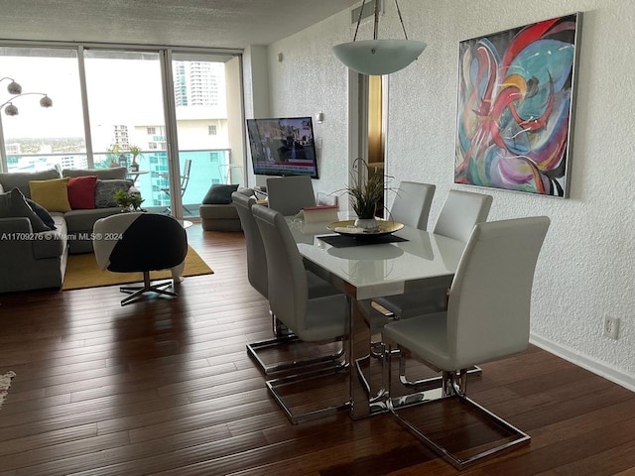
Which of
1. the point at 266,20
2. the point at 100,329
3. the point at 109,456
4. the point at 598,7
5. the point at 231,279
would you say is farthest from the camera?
the point at 266,20

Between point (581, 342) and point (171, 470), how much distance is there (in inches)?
92.9

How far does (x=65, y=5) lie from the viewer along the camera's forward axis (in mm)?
5078

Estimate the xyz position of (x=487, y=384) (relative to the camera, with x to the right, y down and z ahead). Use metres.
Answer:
(0.92, 0.79, 2.88)

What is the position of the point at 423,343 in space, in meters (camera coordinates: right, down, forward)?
(0.45, 0.45, 2.26)

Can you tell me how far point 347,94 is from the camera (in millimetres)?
5688

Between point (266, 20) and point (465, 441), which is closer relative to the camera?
point (465, 441)

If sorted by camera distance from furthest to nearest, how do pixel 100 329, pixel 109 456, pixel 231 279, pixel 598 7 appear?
pixel 231 279 → pixel 100 329 → pixel 598 7 → pixel 109 456

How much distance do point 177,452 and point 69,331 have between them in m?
1.84

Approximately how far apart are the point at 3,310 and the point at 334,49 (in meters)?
3.35

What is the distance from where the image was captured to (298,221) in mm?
3621

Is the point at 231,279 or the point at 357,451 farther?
the point at 231,279

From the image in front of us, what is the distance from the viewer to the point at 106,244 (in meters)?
4.20

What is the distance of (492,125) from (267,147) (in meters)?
4.20

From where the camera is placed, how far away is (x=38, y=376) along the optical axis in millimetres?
3033

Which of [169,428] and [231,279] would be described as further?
[231,279]

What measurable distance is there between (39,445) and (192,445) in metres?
0.69

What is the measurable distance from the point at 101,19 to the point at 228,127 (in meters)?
3.27

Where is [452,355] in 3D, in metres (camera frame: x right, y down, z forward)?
(0.54, 0.47, 2.11)

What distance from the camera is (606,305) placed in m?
2.93

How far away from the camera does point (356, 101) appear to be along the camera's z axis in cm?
571

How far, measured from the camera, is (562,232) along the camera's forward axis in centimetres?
317

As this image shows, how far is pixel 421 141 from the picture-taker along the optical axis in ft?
14.5
